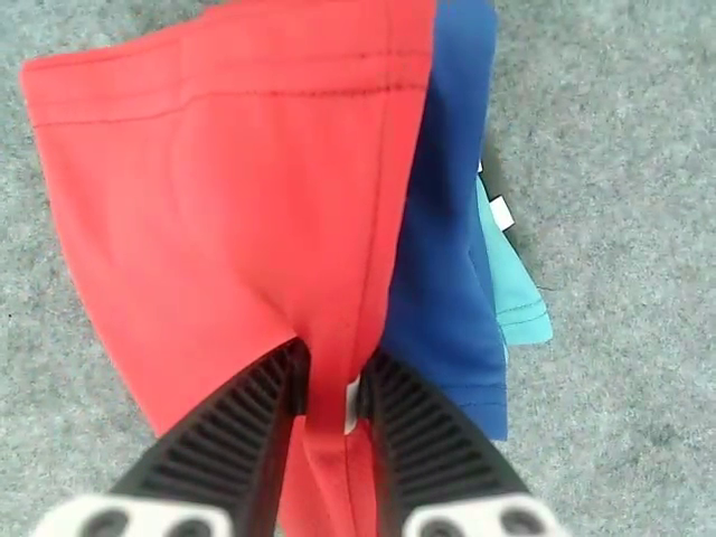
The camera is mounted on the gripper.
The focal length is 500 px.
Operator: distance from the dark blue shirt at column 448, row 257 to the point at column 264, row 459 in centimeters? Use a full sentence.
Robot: The point at column 264, row 459 lies at a distance from the dark blue shirt at column 448, row 257 of about 11.8 cm.
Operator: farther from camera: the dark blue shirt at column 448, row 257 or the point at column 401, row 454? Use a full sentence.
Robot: For the dark blue shirt at column 448, row 257 versus the point at column 401, row 454, the deeper object is the dark blue shirt at column 448, row 257.
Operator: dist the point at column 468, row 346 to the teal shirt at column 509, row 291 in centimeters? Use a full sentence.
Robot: From the point at column 468, row 346 to the teal shirt at column 509, row 291 it is 4.1 cm.
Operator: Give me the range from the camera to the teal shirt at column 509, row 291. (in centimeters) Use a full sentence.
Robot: The photo places the teal shirt at column 509, row 291 at a depth of 21.7 cm.
